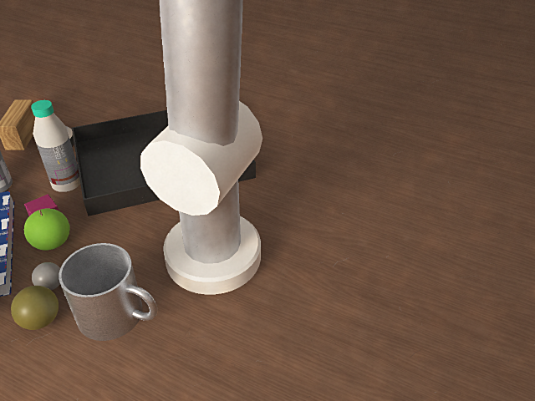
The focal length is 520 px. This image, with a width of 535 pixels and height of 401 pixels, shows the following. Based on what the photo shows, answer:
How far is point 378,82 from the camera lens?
1175mm

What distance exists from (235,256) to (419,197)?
0.346m

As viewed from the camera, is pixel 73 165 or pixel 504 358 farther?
pixel 73 165

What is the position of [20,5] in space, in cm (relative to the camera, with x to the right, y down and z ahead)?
(-70.0, -55.3, 148.6)

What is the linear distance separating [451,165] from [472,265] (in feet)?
0.785

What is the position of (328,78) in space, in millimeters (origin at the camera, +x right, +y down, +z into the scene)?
(139, -277, 1188)

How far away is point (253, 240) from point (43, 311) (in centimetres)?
29.3

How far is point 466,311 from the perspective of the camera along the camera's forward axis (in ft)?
2.343

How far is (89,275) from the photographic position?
0.704 m

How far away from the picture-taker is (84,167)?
0.937 m

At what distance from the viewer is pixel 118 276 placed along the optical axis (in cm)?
71.9

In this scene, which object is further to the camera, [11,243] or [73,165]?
[73,165]

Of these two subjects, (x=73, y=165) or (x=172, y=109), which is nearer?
(x=172, y=109)

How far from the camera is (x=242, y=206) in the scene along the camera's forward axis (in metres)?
0.867

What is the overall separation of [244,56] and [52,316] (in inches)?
31.61

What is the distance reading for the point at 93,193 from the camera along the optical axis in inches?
34.84

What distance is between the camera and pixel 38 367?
64.8 cm
